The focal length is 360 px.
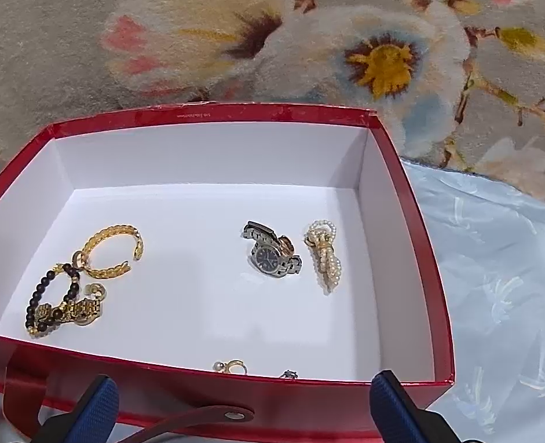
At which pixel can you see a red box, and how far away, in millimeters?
[186, 405], 154 millimeters

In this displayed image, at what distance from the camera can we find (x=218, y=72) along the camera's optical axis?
31.9 cm

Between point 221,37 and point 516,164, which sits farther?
point 516,164

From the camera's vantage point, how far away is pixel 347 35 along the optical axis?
0.29 metres

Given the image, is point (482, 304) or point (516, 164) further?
point (516, 164)

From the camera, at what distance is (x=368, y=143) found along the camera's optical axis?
1.029 ft

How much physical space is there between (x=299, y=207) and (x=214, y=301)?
127 millimetres

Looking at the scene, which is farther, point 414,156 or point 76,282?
point 414,156

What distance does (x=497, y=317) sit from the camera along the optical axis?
0.27 metres

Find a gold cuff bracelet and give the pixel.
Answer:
[113, 252]

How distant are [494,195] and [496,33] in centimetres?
19.1

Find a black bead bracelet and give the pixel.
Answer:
(43, 297)

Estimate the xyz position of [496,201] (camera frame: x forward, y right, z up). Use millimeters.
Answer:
(365, 263, 34)

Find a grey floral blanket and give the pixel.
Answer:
[244,11]

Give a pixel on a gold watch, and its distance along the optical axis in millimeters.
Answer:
(72, 311), 241 millimeters

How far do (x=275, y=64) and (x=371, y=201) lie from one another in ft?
0.50

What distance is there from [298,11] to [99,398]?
31.3 centimetres

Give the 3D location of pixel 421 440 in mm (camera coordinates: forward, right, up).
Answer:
(69, 37, -51)

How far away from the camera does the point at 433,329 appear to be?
15.9 cm

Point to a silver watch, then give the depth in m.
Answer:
(273, 256), 0.285 m

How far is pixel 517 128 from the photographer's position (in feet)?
1.10

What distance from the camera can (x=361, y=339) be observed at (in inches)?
9.41

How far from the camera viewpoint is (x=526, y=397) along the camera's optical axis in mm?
210
